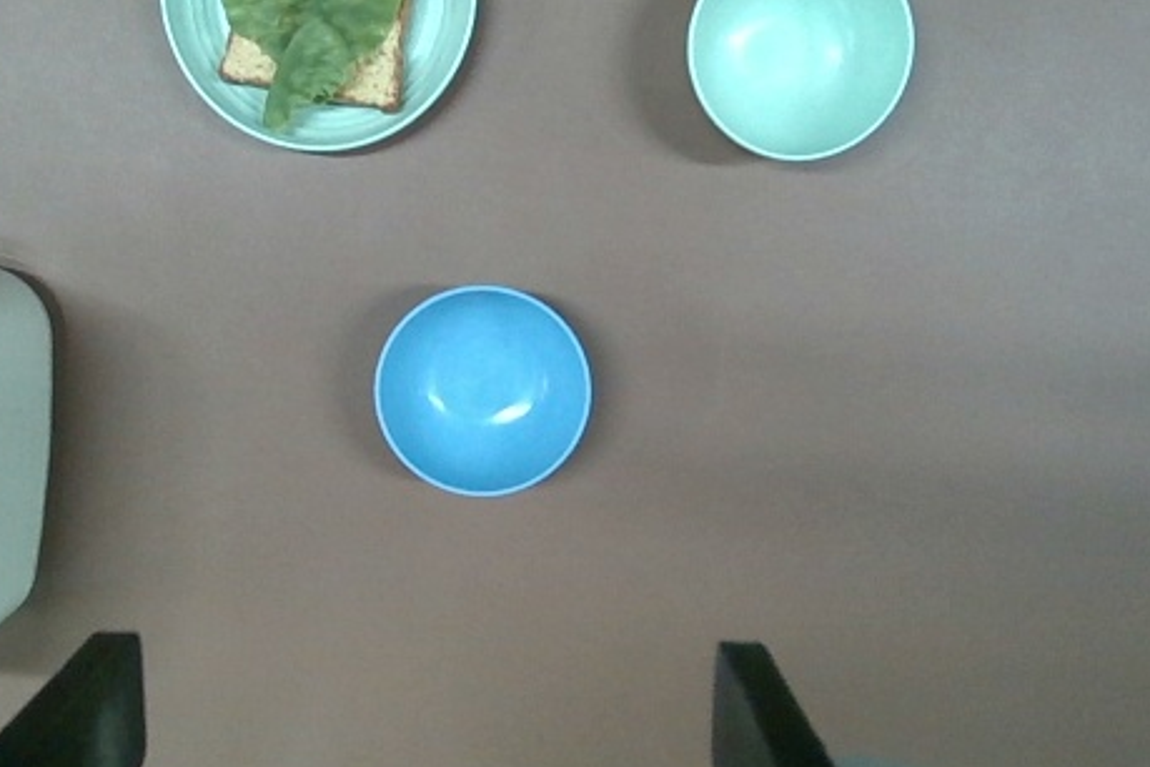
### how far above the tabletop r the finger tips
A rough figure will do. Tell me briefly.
I'd estimate 0.50 meters.

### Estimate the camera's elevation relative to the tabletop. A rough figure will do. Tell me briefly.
It's 0.65 meters up.

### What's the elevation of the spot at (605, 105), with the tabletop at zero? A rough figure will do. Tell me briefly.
It's 0.00 meters up.

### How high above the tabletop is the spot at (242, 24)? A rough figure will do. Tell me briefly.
It's 0.03 meters up.

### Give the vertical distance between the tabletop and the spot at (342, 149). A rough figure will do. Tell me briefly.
It's 0.02 meters up.

